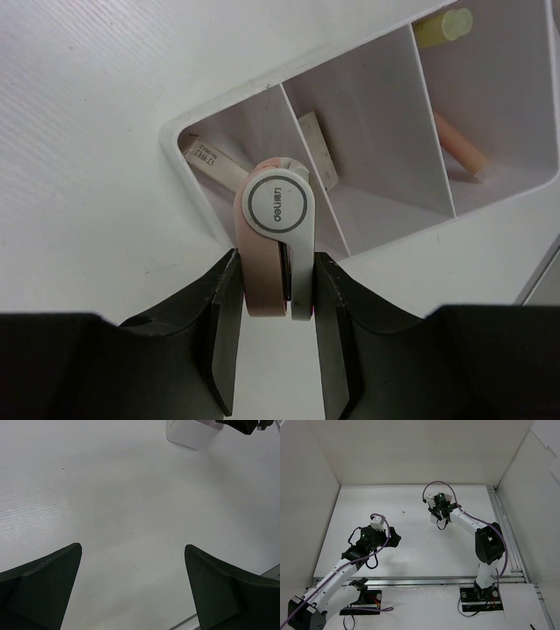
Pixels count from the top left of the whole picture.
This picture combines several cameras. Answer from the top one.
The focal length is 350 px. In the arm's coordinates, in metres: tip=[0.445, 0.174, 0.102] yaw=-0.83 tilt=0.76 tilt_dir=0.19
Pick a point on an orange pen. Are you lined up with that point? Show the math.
Orange pen: pixel (459, 144)
Spot straight below the gripper: (277, 256)
Error right in the picture ~ 0.111 m
Error up in the picture ~ 0.044 m
Picture right, in the arm's axes = (cos(yaw), sin(yaw)) = (cos(-0.83), sin(-0.83)) = (0.675, -0.738)
Picture up, in the arm's axes = (-sin(yaw), cos(yaw)) = (0.738, 0.675)
Move = error right * picture right + error up * picture up = 0.111 * (0.675, -0.738) + 0.044 * (0.738, 0.675) = (0.107, -0.052) m
New position = tip + move = (0.445, 0.174) + (0.107, -0.052) = (0.552, 0.122) m
Distance to move = sqrt(0.107**2 + (-0.052)**2) = 0.119 m
Lined up (within 0.02 m)? 0.119 >= 0.02, so no
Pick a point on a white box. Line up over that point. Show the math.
White box: pixel (368, 105)
Spot straight below the gripper: (277, 256)
Error right in the picture ~ 0.063 m
Error up in the picture ~ 0.064 m
Picture right, in the arm's axes = (cos(yaw), sin(yaw)) = (cos(-0.83), sin(-0.83)) = (0.675, -0.738)
Picture up, in the arm's axes = (-sin(yaw), cos(yaw)) = (0.738, 0.675)
Move = error right * picture right + error up * picture up = 0.063 * (0.675, -0.738) + 0.064 * (0.738, 0.675) = (0.090, -0.003) m
New position = tip + move = (0.445, 0.174) + (0.090, -0.003) = (0.535, 0.171) m
Distance to move = sqrt(0.090**2 + (-0.003)**2) = 0.090 m
Lined up already (within 0.02 m)? 0.090 >= 0.02, so no
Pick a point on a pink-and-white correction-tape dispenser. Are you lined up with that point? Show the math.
Pink-and-white correction-tape dispenser: pixel (276, 219)
Spot straight below the gripper: (277, 256)
Error right in the picture ~ -0.012 m
Error up in the picture ~ 0.023 m
Picture right, in the arm's axes = (cos(yaw), sin(yaw)) = (cos(-0.83), sin(-0.83)) = (0.675, -0.738)
Picture up, in the arm's axes = (-sin(yaw), cos(yaw)) = (0.738, 0.675)
Move = error right * picture right + error up * picture up = -0.012 * (0.675, -0.738) + 0.023 * (0.738, 0.675) = (0.009, 0.024) m
New position = tip + move = (0.445, 0.174) + (0.009, 0.024) = (0.454, 0.198) m
Distance to move = sqrt(0.009**2 + 0.024**2) = 0.026 m
Lined up (within 0.02 m)? 0.026 >= 0.02, so no
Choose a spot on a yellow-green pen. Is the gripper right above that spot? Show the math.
Yellow-green pen: pixel (442, 26)
Spot straight below the gripper: (277, 256)
Error right in the picture ~ 0.066 m
Error up in the picture ~ 0.093 m
Picture right, in the arm's axes = (cos(yaw), sin(yaw)) = (cos(-0.83), sin(-0.83)) = (0.675, -0.738)
Picture up, in the arm's axes = (-sin(yaw), cos(yaw)) = (0.738, 0.675)
Move = error right * picture right + error up * picture up = 0.066 * (0.675, -0.738) + 0.093 * (0.738, 0.675) = (0.113, 0.014) m
New position = tip + move = (0.445, 0.174) + (0.113, 0.014) = (0.558, 0.188) m
Distance to move = sqrt(0.113**2 + 0.014**2) = 0.114 m
Lined up (within 0.02 m)? 0.114 >= 0.02, so no
